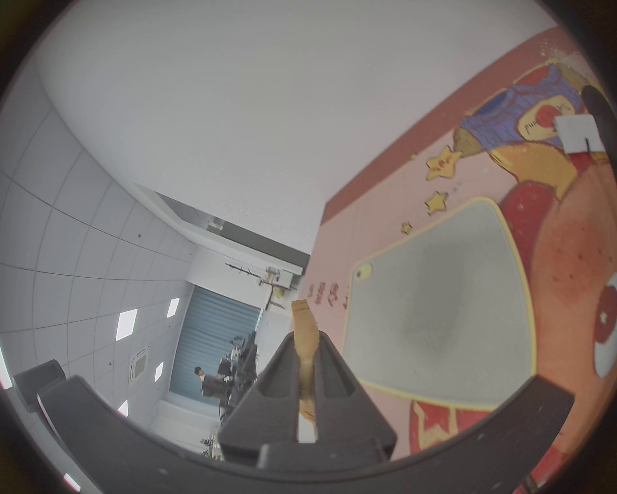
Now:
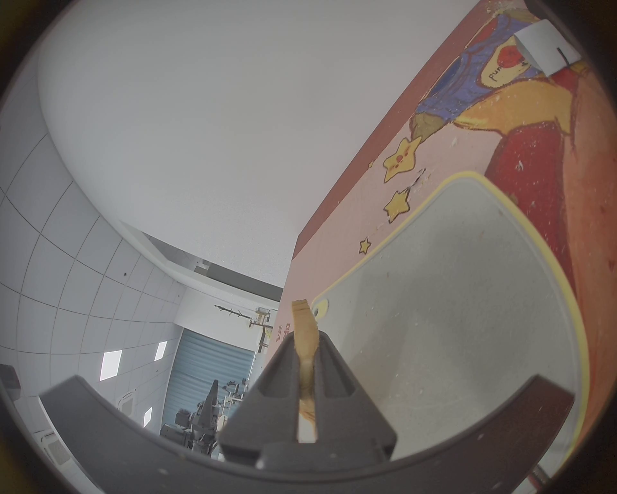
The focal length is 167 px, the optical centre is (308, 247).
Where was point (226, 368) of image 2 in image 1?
[235, 324]
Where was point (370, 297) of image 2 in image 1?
[410, 266]
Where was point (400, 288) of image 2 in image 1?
[433, 262]
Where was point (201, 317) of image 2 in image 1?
[211, 275]
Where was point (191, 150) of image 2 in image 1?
[228, 116]
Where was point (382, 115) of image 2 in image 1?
[427, 111]
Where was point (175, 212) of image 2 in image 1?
[200, 175]
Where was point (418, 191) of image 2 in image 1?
[454, 198]
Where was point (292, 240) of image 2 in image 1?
[318, 206]
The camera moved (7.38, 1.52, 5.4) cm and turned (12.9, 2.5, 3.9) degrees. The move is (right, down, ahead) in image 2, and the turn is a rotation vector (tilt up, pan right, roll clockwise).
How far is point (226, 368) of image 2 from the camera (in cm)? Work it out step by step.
Same point in image 1: (235, 324)
Lens distortion: too large to triangulate
Depth: about 401.9 cm
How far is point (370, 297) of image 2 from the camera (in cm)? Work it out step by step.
Same point in image 1: (410, 266)
Lens distortion: too large to triangulate
Depth: about 14.1 cm
